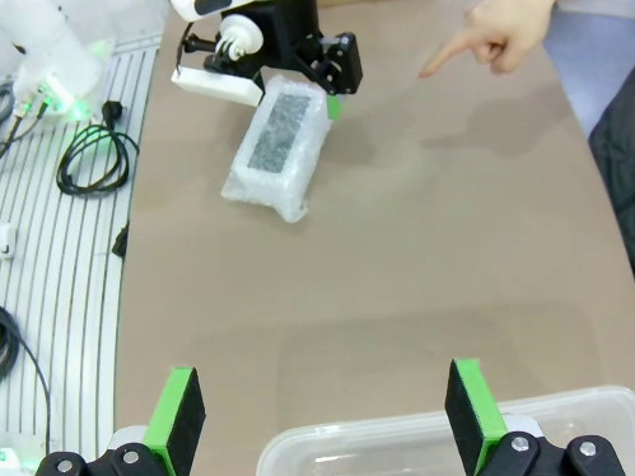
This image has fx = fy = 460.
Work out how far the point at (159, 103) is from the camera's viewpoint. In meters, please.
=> 0.630 m.
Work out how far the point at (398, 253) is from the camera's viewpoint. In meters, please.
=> 0.498 m.
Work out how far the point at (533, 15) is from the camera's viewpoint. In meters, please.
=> 0.400 m.
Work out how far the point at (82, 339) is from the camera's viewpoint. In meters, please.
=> 0.633 m.
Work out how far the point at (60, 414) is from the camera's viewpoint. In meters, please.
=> 0.586 m.
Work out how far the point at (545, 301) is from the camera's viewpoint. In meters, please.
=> 0.457 m.
